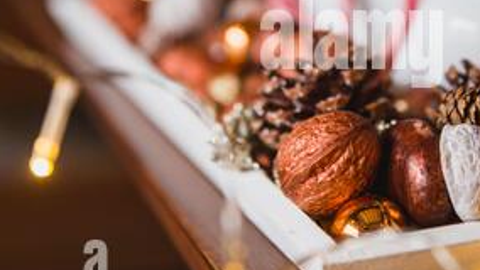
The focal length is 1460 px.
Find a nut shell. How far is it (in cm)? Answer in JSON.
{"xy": [418, 172], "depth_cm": 45.7}
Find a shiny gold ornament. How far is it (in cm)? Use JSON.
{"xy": [365, 216], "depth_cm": 45.4}
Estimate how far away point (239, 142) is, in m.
0.52
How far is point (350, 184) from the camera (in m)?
0.46
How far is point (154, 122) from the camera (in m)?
0.60
